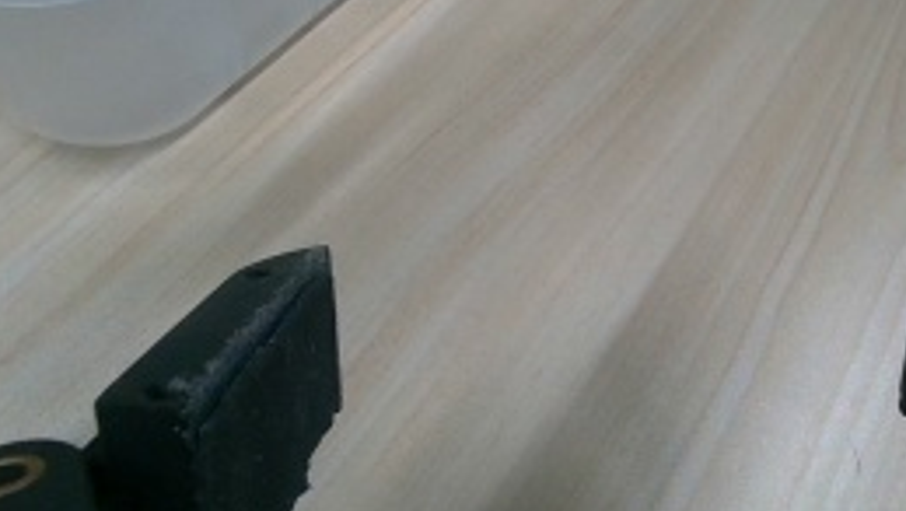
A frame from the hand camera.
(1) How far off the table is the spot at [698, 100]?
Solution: 0.0 centimetres
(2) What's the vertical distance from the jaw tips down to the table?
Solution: 4.3 centimetres
